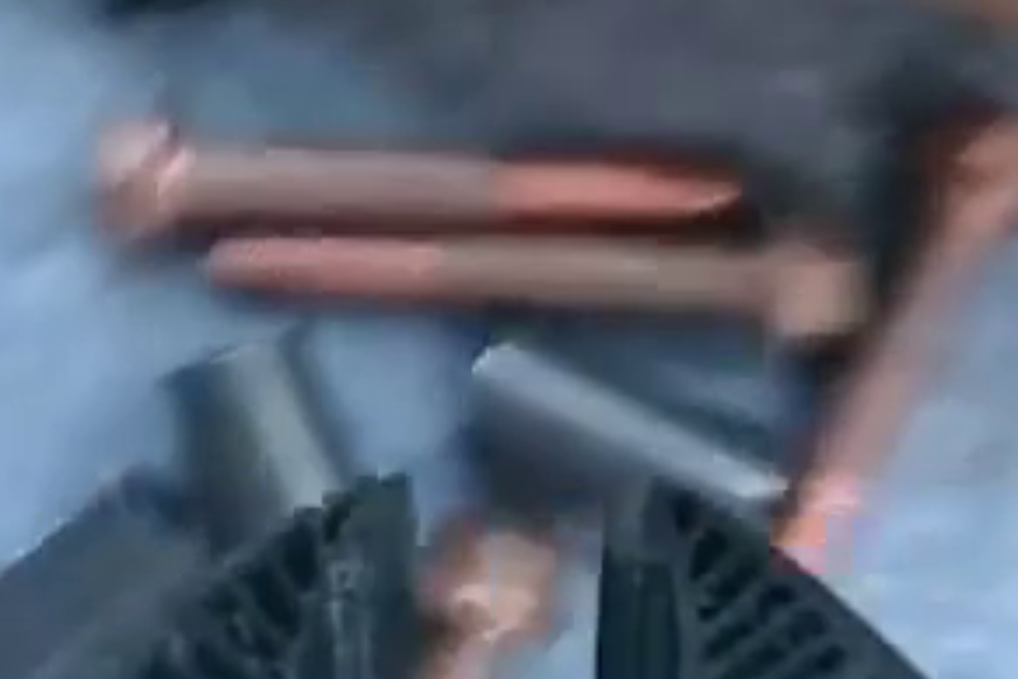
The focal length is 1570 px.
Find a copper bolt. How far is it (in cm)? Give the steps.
Pixel: (995, 169)
Edges: (781, 518), (1017, 125)
Span in the image = √((1017 - 781)² + (518 - 125)²) = 458 px
Actual span ≈ 5.3 cm
Distance from the camera = focal length · actual span / span in the image = 1570 · 5.3 / 458 = 18.2 cm
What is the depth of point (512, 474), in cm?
18.4
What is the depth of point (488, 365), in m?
0.179
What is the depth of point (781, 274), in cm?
17.9
